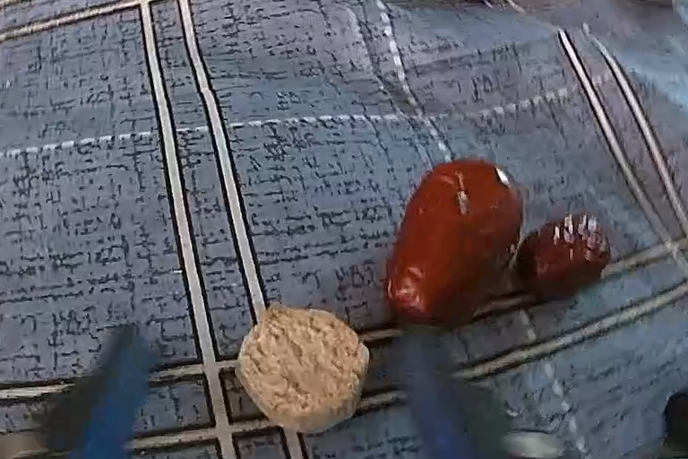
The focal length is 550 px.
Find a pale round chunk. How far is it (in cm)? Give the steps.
Location: (303, 379)
Endpoints: (238, 351), (362, 386)
Span in pixels = √((362 − 238)² + (386 − 351)²) = 129 px
Actual span ≈ 2.7 cm
Depth = focal length × actual span ÷ span in pixels = 550 × 2.7 ÷ 129 = 11.5 cm
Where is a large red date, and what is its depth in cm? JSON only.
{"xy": [451, 239], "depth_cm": 12.1}
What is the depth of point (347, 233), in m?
0.146
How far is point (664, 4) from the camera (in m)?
0.251
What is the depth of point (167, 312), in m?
0.129
